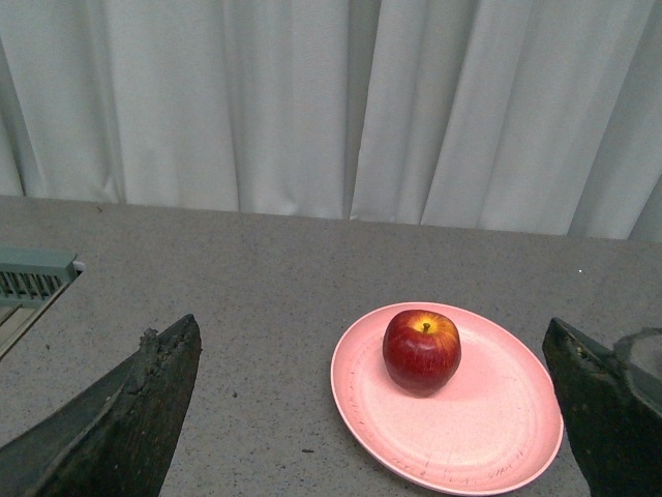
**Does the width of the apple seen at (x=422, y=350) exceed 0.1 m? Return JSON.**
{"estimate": false}

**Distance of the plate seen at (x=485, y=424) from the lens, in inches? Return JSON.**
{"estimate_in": 15.7}

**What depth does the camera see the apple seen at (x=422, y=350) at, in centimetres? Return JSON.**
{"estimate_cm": 39.0}

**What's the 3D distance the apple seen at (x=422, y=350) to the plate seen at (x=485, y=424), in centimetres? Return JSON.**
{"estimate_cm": 9.8}

